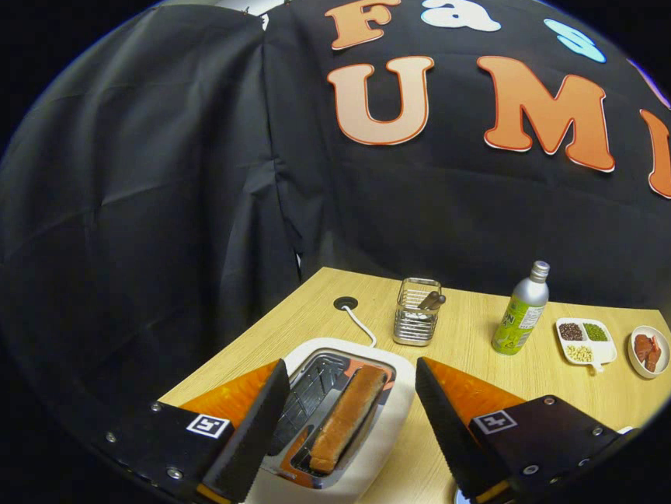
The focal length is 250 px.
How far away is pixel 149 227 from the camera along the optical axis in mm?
495

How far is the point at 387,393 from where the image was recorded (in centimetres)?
15.8

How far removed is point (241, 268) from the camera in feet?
2.546

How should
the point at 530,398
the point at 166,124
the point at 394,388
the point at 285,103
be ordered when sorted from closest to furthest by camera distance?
the point at 394,388
the point at 530,398
the point at 166,124
the point at 285,103

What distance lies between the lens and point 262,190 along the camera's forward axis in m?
0.782

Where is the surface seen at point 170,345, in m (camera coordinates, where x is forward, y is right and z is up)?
(0.564, -0.475, -0.296)

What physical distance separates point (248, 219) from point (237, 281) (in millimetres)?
225

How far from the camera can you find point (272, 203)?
2.672ft

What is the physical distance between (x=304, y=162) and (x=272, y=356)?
2.189ft

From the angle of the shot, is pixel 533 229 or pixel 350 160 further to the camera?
pixel 350 160

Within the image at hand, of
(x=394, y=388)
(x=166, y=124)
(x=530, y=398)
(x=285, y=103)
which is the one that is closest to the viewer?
(x=394, y=388)

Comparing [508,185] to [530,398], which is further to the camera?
[508,185]

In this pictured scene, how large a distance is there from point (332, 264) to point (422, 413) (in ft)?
2.348

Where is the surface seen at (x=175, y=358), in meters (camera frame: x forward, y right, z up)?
(0.573, -0.478, -0.349)

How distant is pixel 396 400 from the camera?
149mm

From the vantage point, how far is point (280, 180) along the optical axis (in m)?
0.812

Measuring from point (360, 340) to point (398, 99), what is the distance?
0.643 metres

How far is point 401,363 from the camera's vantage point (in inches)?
7.25

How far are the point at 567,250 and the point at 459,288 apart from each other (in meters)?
0.340

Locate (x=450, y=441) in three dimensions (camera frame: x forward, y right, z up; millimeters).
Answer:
(66, 45, -88)

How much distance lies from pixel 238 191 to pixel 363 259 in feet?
1.567

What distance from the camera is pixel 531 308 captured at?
11.19 inches

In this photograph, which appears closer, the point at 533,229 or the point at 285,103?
the point at 533,229
